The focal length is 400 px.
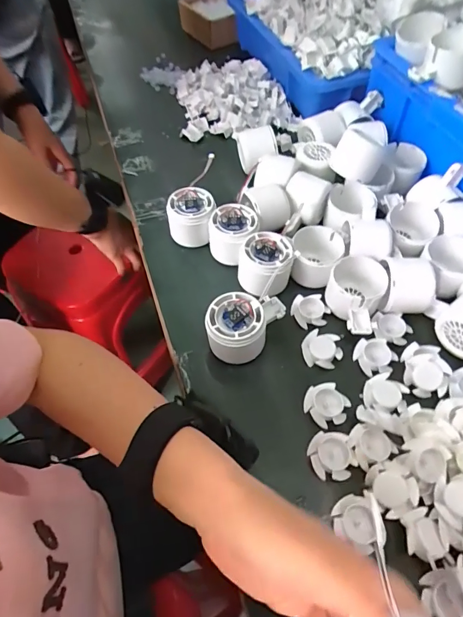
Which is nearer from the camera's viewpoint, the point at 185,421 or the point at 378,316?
the point at 185,421

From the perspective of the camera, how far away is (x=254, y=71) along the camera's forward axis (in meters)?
0.69

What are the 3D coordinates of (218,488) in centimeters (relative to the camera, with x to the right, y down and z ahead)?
(-0.7, 10.0, 22.0)

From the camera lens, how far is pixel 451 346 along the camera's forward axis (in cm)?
40.6

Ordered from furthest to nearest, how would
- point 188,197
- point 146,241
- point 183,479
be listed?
point 146,241
point 188,197
point 183,479

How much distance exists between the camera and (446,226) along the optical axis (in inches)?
18.16

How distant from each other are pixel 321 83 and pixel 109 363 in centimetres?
52.1

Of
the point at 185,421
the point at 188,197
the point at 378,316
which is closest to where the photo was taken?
the point at 185,421

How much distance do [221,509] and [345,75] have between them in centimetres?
60.0

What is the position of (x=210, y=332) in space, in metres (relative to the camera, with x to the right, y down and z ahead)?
(-0.020, 0.023, 0.379)

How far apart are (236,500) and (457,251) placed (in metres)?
0.39

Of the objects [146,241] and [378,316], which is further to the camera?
[146,241]

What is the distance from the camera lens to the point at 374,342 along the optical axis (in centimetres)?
41.2

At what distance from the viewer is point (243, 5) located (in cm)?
74.5

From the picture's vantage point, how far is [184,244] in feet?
1.62

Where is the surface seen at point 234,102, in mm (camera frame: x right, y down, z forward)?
(5, -330, 633)

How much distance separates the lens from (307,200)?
0.48 metres

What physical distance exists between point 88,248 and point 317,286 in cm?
59.5

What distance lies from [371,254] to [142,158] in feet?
1.24

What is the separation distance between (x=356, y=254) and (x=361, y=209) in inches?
2.62

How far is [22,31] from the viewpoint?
3.244 ft

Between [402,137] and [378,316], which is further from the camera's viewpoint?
[402,137]

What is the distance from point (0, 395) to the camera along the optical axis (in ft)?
0.89
